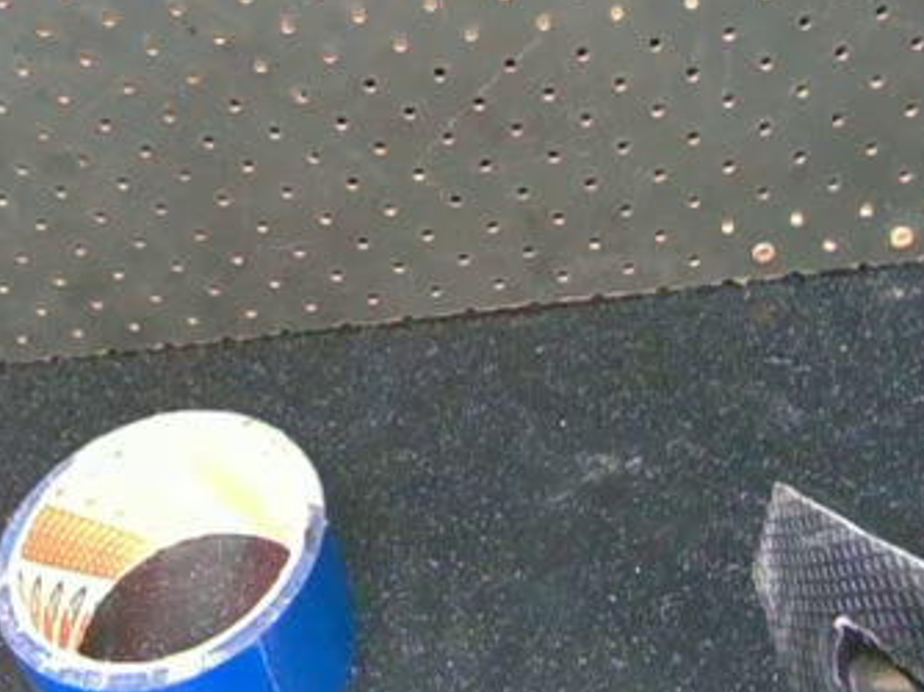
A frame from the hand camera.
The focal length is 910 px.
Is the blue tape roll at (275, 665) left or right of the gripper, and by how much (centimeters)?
1.7 cm to the left.

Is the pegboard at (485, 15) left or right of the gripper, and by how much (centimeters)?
4.6 cm to the right.

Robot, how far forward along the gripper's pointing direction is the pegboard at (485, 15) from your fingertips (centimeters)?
24.1 cm.

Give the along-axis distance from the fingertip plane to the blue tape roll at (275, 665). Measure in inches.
2.6 in.

